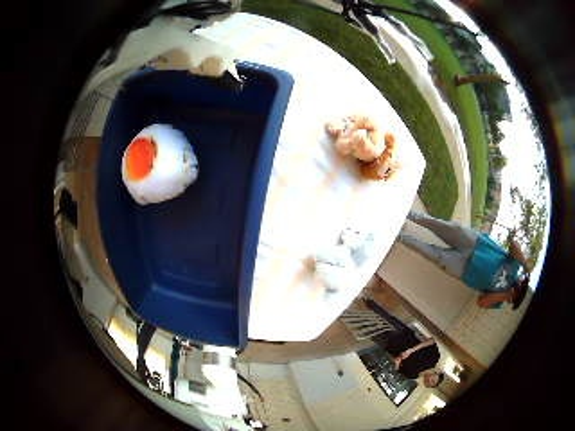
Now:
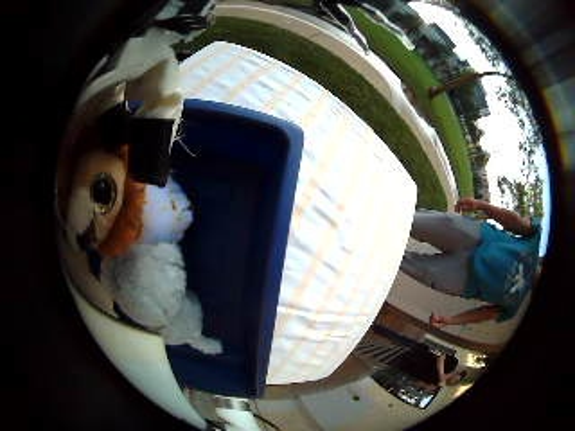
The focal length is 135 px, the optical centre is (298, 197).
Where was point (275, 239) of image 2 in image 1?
[258, 166]
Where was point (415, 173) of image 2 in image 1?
[430, 156]
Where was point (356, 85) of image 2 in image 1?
[375, 56]
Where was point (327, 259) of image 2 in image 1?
[320, 212]
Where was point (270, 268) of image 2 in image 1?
[252, 192]
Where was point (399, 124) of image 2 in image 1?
[420, 103]
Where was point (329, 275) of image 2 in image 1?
[320, 229]
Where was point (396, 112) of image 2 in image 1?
[418, 90]
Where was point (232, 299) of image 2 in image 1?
[226, 240]
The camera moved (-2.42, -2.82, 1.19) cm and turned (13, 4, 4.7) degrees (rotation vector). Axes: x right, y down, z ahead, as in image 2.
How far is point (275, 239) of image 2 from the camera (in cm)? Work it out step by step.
Match in image 1: (258, 166)
Lens distortion: small
Corrected for the turn = (258, 166) rotated by (-13, -4, -4.7) degrees = (247, 201)
Disparity in y = 201 - 239 = -38 px
Pixels from centre = 201 - 197 = 4 px
Depth = (focal length * move down - pixels from centre * move ahead) / disparity = (135 * (-2.82) - 4 * 1.19) / (-38) = (-380.7 - 4.76) / (-38) = -385.46 / (-38) = 10.1 cm
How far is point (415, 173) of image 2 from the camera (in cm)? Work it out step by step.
Match in image 1: (430, 156)
Lens distortion: too large to triangulate
Estimated depth ≈ 161.0 cm
